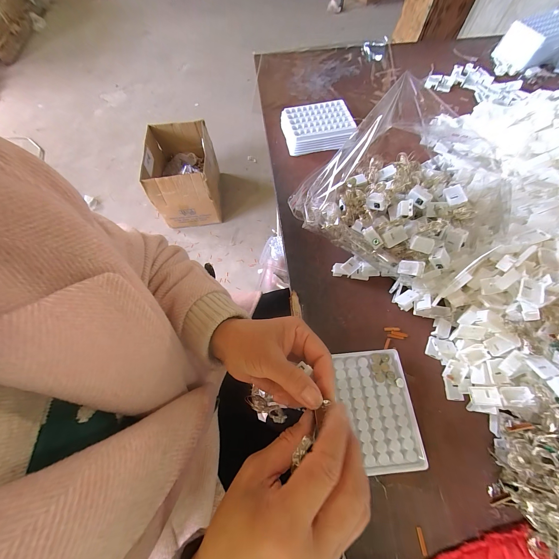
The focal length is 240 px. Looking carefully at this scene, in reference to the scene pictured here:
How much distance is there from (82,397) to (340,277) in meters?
0.32

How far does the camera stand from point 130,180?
1485 mm

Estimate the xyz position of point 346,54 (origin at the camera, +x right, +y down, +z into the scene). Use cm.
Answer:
(17.9, -60.4, 65.1)

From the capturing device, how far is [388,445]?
0.28 m

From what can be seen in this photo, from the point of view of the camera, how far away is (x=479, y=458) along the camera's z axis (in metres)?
0.28

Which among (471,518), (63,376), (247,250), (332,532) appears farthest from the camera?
(247,250)

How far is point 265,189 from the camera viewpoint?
4.521ft

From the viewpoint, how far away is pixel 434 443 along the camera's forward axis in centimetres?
29.0

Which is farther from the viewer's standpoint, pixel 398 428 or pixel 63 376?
pixel 398 428

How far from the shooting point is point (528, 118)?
1.315 ft

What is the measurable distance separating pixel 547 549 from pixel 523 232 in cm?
33.3

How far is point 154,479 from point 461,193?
1.418 feet

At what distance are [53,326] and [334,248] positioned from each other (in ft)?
1.10

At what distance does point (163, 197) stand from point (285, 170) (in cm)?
82.8

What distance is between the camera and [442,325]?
1.099 ft

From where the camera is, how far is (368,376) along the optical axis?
0.31m

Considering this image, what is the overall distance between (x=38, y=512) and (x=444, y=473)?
1.190ft

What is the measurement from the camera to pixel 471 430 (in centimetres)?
29.6

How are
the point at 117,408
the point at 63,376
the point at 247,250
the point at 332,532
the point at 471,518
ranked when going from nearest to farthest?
1. the point at 332,532
2. the point at 63,376
3. the point at 117,408
4. the point at 471,518
5. the point at 247,250

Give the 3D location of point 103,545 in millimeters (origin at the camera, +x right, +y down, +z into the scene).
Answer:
(-105, 158, 144)

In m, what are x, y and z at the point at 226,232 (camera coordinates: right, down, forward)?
(-0.277, -0.246, 1.263)

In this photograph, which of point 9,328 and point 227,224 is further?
point 227,224
